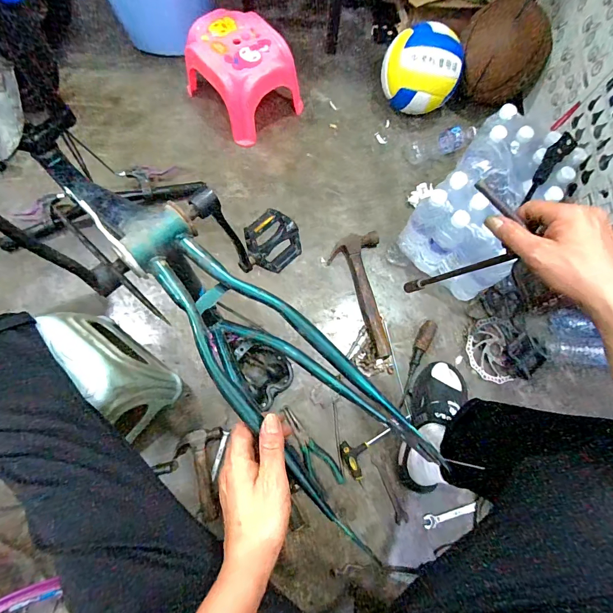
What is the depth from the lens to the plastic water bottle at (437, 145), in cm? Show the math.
Edge pixels: (406, 159), (476, 129)
Real span across the view ≈ 21.2 cm
Span in the image = √((476 - 406)² + (159 - 129)²) = 76 px
Focal length ≈ 360 px
Depth = focal length × real span / span in the image = 360 × 21.2 / 76 = 100.4 cm
